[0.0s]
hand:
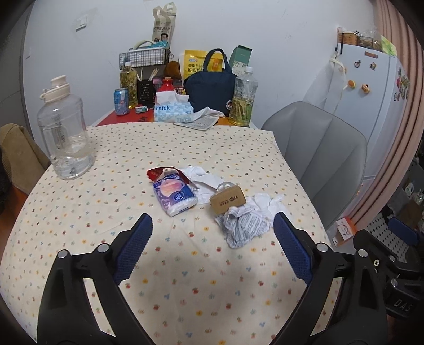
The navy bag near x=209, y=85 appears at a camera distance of 58.8 centimeters.
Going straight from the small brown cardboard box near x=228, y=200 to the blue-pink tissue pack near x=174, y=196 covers 9.4 centimeters.
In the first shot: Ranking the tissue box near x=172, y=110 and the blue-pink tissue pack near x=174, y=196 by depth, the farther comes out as the tissue box.
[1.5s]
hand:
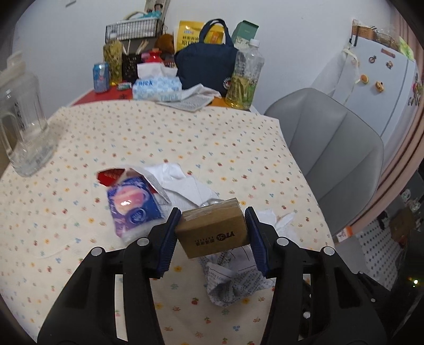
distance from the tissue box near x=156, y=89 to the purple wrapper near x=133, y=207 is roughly 34.8 centimeters
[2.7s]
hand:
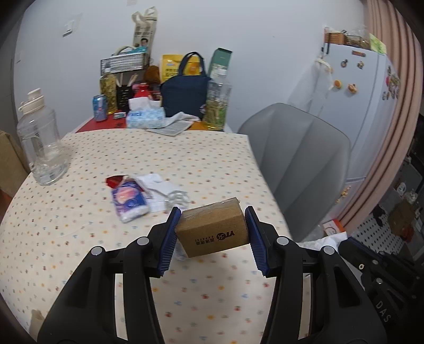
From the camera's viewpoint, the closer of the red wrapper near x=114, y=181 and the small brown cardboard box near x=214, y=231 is the small brown cardboard box.
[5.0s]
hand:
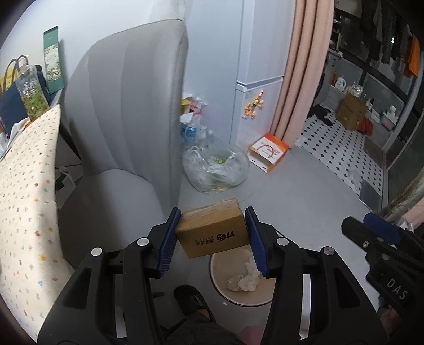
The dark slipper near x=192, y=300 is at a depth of 55.7 centimeters.
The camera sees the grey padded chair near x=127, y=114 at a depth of 37.5 centimeters.
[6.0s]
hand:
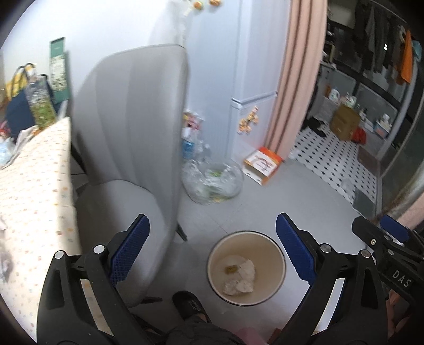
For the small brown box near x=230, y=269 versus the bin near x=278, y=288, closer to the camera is the bin.
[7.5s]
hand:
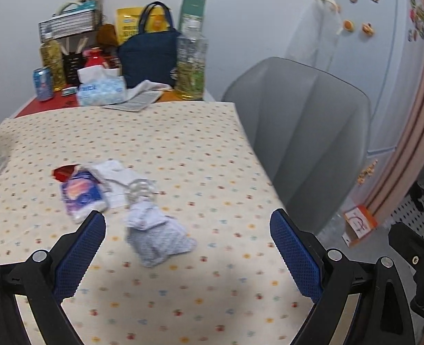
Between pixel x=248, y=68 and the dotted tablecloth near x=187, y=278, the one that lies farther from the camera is pixel x=248, y=68.
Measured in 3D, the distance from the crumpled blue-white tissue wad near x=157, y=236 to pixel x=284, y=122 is 53.5 centimeters.
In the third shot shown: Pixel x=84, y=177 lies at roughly 29.8 centimeters from the camera.
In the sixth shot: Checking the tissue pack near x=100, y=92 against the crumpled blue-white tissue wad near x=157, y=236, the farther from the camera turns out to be the tissue pack.
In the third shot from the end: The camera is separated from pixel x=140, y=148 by 41.2 centimeters.
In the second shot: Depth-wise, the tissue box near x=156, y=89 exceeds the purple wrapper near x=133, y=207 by 22.4 centimeters.
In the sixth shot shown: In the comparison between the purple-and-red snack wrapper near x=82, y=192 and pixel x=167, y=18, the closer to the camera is the purple-and-red snack wrapper near x=82, y=192.
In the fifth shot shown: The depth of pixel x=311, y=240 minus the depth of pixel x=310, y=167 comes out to -126.8 centimeters.
